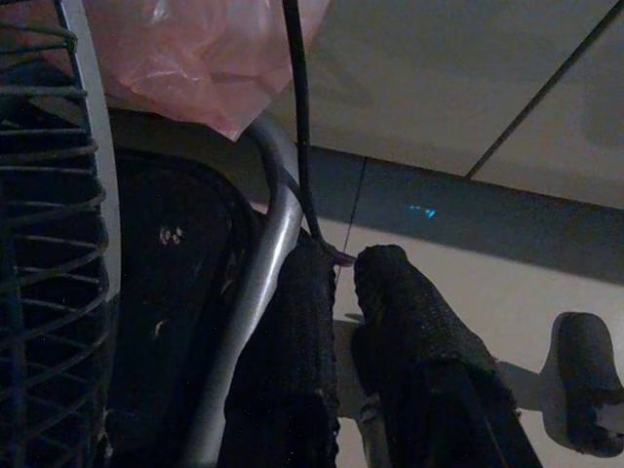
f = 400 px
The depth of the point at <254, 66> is 189 mm.
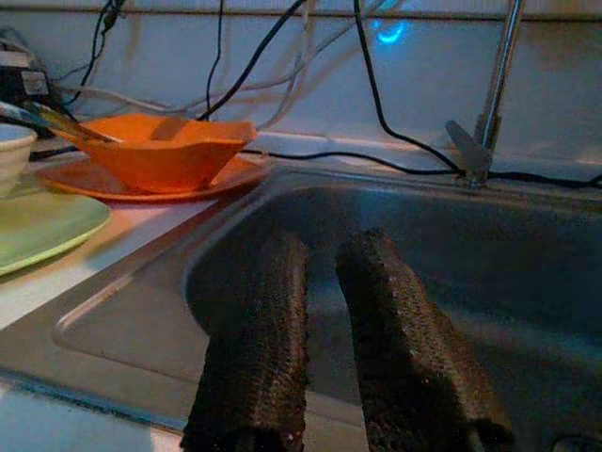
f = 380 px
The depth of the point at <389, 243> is 93 mm.
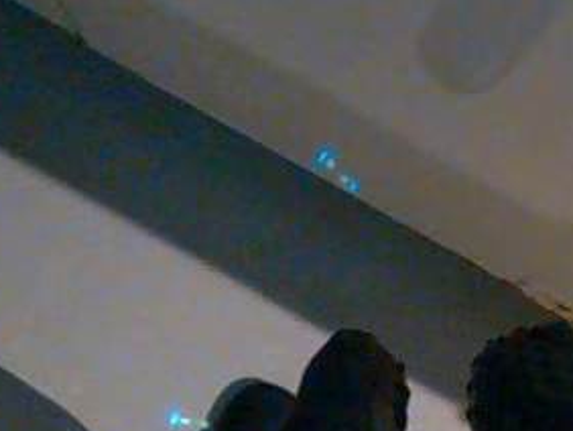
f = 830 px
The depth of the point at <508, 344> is 90 mm.
